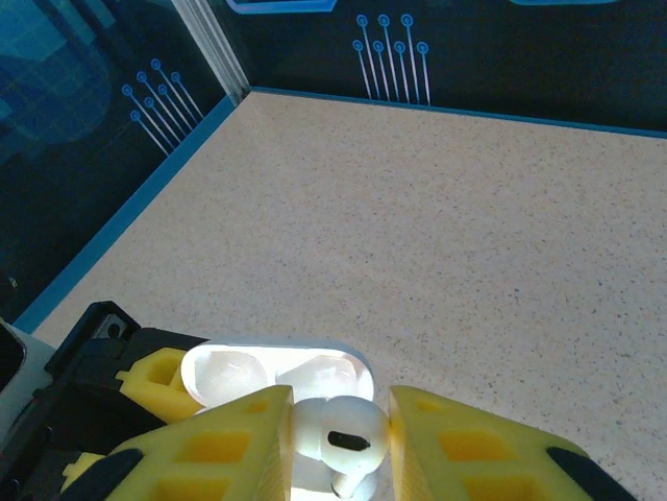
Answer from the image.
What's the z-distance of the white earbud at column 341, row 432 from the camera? Estimated at 8.3 cm.
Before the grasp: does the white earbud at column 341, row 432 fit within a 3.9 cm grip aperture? yes
